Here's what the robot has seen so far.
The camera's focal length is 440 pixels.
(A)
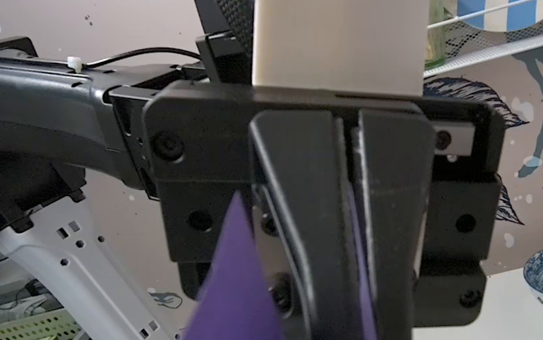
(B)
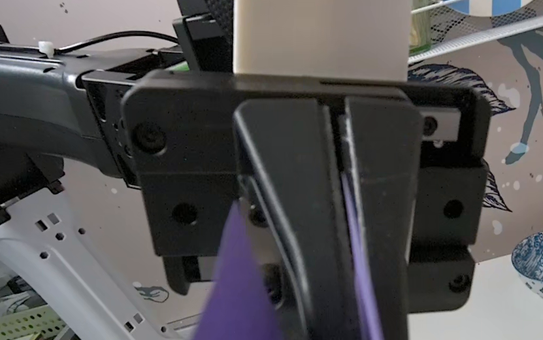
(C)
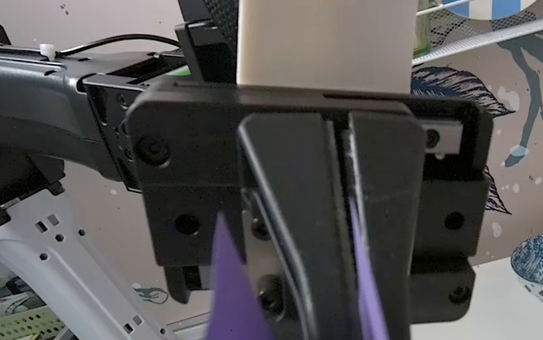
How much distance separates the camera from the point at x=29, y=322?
around 36.4 inches

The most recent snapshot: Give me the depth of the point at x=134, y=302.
around 18.1 inches

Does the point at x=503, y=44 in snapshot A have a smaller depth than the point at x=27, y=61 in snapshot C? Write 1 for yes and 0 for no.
0

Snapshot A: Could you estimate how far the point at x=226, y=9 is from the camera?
around 8.6 inches

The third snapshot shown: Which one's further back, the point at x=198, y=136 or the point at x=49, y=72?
the point at x=49, y=72

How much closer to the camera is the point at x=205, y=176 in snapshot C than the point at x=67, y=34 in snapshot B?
23.1 inches

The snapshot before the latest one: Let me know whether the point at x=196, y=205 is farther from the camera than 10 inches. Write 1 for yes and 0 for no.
0

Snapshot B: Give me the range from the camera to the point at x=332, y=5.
around 4.8 inches

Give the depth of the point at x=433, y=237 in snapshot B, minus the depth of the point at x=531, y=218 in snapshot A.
-20.7 inches

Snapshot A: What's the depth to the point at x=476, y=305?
around 5.3 inches

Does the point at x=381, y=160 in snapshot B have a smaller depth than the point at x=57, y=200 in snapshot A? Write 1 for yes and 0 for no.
1

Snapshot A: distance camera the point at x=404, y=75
around 5.2 inches

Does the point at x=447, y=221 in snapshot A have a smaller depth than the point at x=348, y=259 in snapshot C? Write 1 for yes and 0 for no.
0

